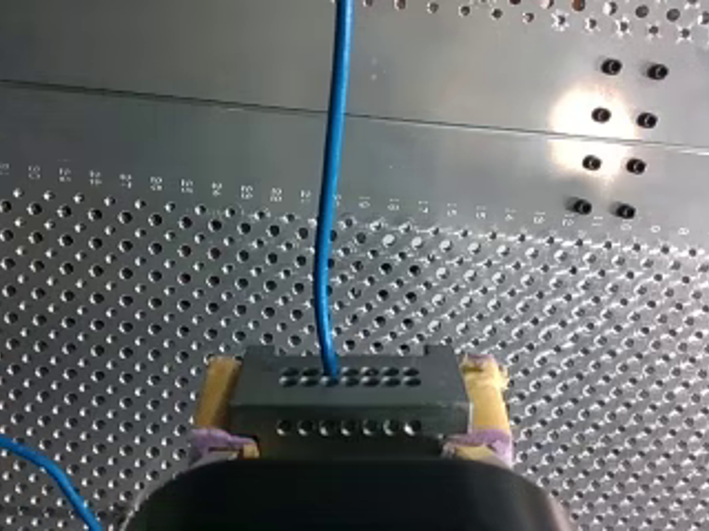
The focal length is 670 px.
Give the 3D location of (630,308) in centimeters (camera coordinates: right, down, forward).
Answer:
(18.0, 2.8, 43.9)

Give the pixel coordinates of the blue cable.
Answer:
[326, 222]

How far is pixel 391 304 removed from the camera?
0.43m

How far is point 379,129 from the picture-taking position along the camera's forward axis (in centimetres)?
40.6

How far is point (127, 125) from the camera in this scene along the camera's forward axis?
0.40 meters

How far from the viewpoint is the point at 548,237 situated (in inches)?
16.77

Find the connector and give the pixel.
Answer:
(346, 401)

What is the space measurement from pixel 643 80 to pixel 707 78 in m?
0.04

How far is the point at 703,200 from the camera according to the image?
0.42 meters

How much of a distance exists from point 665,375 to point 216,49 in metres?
0.36

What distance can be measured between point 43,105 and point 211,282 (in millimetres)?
144

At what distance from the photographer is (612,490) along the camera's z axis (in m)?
0.47

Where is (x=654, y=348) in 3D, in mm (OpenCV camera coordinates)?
(201, 56, 450)

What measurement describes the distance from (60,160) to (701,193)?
39.5cm

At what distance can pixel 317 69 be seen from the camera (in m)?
0.40

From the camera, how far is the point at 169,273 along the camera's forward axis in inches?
16.64
